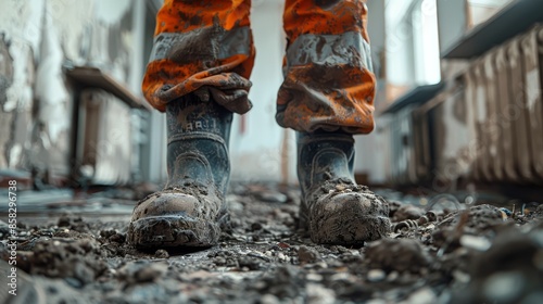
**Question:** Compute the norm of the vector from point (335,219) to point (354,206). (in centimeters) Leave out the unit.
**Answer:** 3.1

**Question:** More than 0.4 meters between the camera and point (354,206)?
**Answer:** Yes

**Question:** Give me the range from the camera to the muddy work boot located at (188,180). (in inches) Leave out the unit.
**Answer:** 34.2

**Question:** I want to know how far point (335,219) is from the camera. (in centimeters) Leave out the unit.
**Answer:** 80.0

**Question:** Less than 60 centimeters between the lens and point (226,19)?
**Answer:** No

